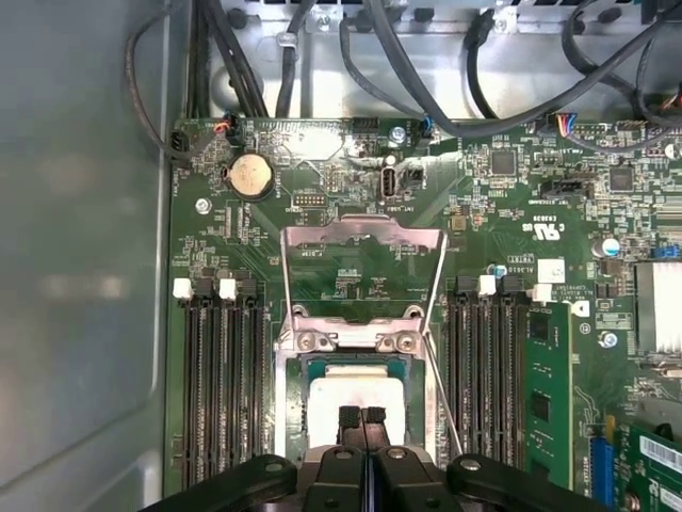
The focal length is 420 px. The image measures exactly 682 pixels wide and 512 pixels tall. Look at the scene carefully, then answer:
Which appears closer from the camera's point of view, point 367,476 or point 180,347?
point 367,476

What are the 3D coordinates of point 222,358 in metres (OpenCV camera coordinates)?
(-0.055, 0.046, 0.200)

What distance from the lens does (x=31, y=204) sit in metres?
0.112

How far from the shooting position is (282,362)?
19.9 centimetres

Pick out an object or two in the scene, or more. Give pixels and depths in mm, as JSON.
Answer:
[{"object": "cpu cover", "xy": [362, 228], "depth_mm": 199}]

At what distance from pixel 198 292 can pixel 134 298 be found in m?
0.026

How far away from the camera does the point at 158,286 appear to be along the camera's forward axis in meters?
0.197

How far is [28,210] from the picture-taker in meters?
0.110

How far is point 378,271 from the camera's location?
0.203 meters

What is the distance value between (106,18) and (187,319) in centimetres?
12.5

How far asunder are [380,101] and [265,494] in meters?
0.189

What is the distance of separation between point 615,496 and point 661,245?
119 mm

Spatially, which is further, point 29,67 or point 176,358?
point 176,358

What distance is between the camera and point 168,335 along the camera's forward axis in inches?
7.90

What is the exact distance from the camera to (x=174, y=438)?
198 mm

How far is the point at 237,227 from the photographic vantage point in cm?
20.5

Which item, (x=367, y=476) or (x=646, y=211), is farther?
(x=646, y=211)

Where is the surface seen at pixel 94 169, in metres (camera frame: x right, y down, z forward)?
(-0.084, -0.032, 0.144)
